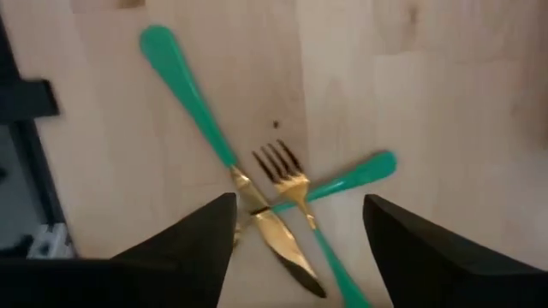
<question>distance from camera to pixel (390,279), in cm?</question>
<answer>The z-distance from the camera to pixel (390,279) is 8.6 cm.</answer>
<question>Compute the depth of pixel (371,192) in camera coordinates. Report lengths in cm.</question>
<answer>In camera coordinates, pixel (371,192) has a depth of 19.6 cm.</answer>
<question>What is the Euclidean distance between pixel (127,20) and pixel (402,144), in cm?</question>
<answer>Pixel (402,144) lies at a distance from pixel (127,20) of about 19.9 cm.</answer>
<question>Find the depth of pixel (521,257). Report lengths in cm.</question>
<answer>From where the picture was taken, pixel (521,257) is about 20.3 cm away.</answer>
